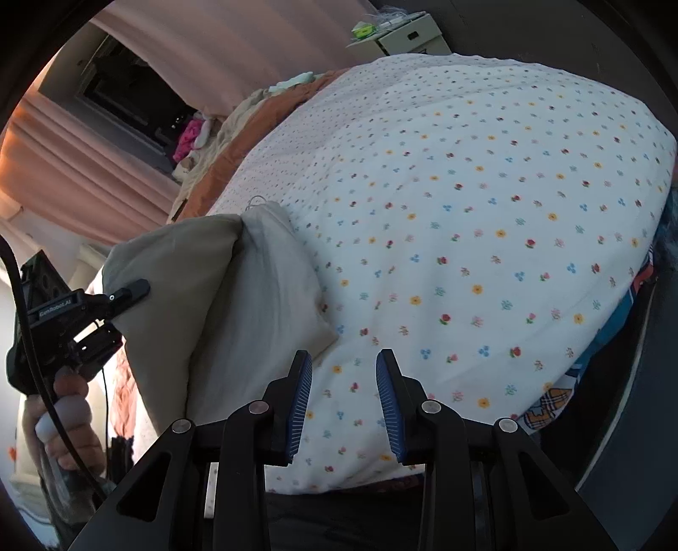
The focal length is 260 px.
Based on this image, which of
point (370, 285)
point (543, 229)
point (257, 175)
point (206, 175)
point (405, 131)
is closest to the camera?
point (543, 229)

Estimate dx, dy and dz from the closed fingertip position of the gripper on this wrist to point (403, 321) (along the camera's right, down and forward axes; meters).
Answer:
(0.048, -0.013, 0.076)

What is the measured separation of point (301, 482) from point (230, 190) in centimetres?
81.9

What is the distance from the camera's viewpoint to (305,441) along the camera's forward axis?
219mm

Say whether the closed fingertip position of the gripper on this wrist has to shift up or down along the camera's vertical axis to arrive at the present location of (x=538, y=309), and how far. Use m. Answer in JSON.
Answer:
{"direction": "up", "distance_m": 0.024}

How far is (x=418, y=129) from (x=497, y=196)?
0.161 m

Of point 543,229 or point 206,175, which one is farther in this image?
point 206,175

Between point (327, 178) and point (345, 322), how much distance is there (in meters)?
0.229

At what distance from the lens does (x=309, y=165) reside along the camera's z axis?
438mm

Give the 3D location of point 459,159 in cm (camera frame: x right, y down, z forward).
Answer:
(12.5, -14.1, 23.2)

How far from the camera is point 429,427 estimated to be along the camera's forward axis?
0.069 meters

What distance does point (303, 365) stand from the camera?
10.5 cm

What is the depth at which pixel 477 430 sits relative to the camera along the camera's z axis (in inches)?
2.64

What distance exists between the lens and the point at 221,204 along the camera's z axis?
2.502ft

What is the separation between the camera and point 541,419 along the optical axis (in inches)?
4.78

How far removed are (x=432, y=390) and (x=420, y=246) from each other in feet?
0.397

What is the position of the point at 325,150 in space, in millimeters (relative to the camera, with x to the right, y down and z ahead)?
(-29, -248, 412)

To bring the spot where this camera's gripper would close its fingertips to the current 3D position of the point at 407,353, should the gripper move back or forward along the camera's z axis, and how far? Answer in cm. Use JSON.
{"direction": "forward", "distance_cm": 6.5}

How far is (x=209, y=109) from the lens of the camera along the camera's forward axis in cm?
116.3

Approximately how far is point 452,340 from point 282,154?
0.598 meters

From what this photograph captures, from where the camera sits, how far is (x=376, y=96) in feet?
1.336

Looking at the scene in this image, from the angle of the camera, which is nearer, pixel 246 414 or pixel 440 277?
pixel 246 414

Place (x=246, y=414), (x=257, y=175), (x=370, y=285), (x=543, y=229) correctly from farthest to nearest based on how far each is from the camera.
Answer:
(x=257, y=175) > (x=370, y=285) > (x=543, y=229) > (x=246, y=414)

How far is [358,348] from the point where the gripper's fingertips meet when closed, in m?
0.098

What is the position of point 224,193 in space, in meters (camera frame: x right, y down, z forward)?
(-0.405, -0.338, 0.788)

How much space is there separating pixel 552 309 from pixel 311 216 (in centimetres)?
30.3

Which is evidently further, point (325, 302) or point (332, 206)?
point (332, 206)
